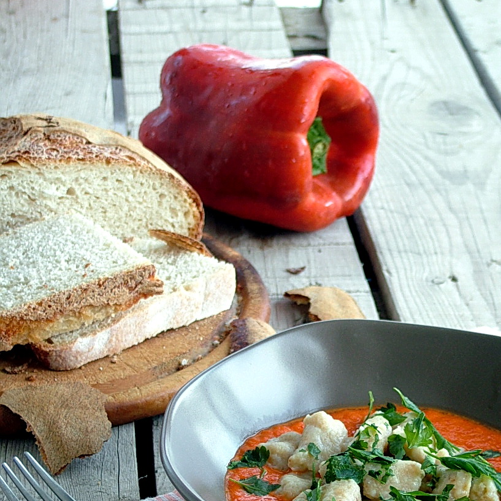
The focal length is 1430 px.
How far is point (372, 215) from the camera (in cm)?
82.9
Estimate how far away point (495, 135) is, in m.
0.922
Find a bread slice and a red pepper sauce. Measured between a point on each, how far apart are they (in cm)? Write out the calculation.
Bread slice: pixel (152, 314), depth: about 67.8 cm
Red pepper sauce: pixel (451, 431), depth: about 58.8 cm
Difference across the image: about 14.1 cm
Depth difference = 67.8 - 58.8 = 9.0 cm
Total distance = sqrt(difference across the image^2 + depth difference^2) = sqrt(14.1^2 + 9.0^2) = 16.7 cm
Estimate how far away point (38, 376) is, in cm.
64.8
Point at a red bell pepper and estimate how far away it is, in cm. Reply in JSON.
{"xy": [266, 134], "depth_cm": 78.3}
